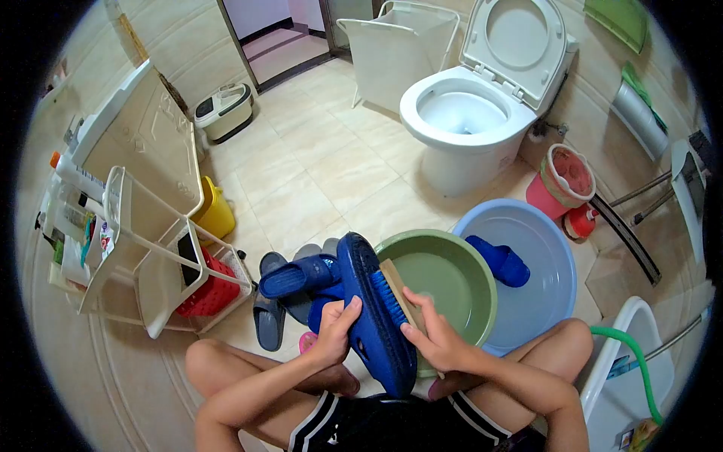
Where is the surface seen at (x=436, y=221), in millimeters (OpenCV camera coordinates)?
(259, -24, 862)

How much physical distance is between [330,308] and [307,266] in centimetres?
34.3

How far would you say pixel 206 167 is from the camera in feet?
3.286

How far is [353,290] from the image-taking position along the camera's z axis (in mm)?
296

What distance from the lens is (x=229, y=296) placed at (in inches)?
27.27

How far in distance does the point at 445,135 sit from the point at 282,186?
71.6 centimetres

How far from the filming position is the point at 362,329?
28.7cm

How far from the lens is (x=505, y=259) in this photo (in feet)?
2.147

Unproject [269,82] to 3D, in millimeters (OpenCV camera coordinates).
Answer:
(-691, -1016, 1277)

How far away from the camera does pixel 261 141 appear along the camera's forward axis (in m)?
1.082

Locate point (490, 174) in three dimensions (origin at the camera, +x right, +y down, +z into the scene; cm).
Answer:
(55.3, -23.9, 93.0)

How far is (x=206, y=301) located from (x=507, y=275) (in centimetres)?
95.8

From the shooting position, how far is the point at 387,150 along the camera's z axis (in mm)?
994

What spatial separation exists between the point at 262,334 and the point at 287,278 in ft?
0.917

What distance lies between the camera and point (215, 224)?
74.7 cm

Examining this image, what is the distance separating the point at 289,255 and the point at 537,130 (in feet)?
3.706

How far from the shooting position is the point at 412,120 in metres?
0.557

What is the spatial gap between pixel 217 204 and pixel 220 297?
335 mm
